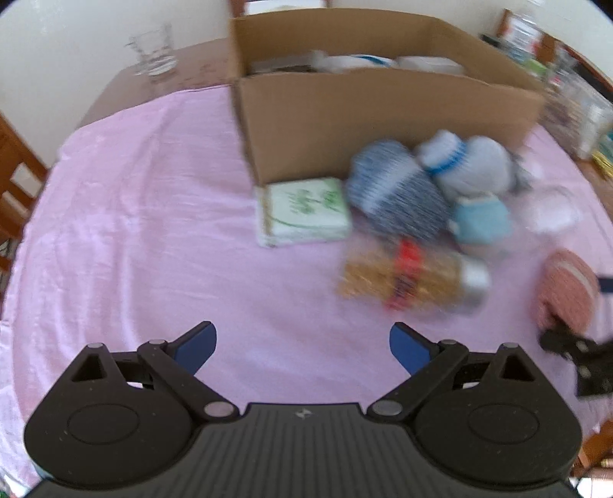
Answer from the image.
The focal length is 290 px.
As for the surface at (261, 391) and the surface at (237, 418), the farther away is the surface at (261, 391).
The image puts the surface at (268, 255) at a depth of 20.3 cm.
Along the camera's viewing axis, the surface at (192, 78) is 37.8 cm out.
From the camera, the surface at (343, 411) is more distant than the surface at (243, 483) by 2.1 cm.
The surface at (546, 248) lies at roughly 19.7 cm from the camera.
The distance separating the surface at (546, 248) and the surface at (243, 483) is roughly 29.3 cm.
